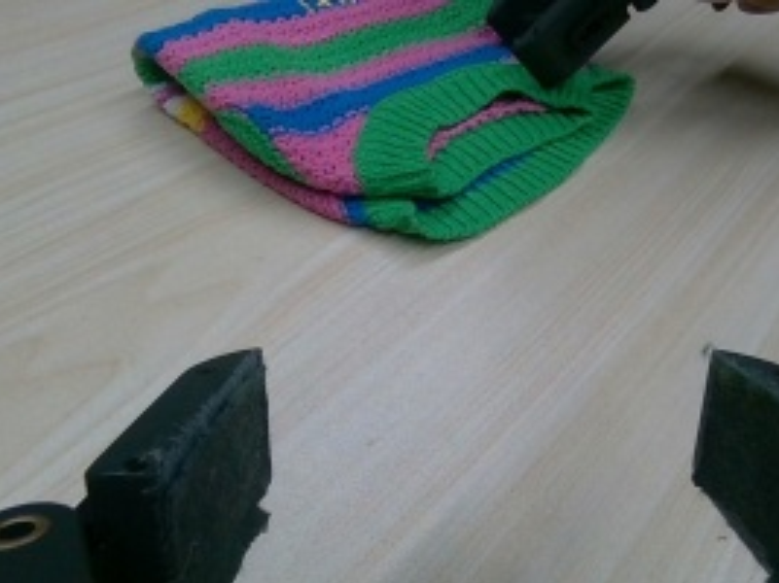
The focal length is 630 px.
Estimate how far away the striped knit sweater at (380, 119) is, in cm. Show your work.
Real size ≈ 17.5 cm
Opposite edges: (176, 119), (619, 119)
Apparent size = 619 − 176 = 443 px
Distance from the camera = focal length × real size ÷ apparent size = 630 × 17.5 ÷ 443 = 24.9 cm
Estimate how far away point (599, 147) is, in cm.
25.5
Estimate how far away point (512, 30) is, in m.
0.264
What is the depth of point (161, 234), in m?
0.200
